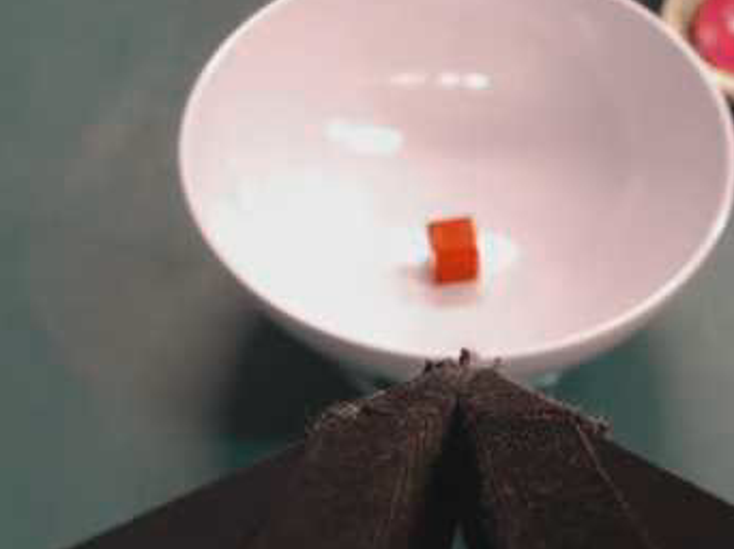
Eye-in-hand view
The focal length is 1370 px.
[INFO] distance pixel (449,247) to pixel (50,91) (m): 0.12
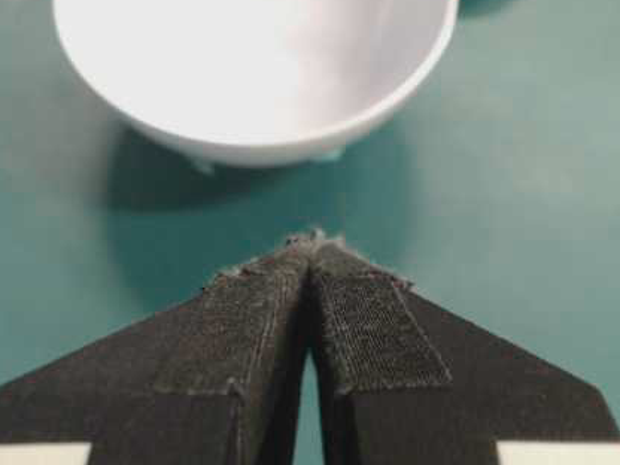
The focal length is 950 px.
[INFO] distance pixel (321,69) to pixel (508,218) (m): 0.08
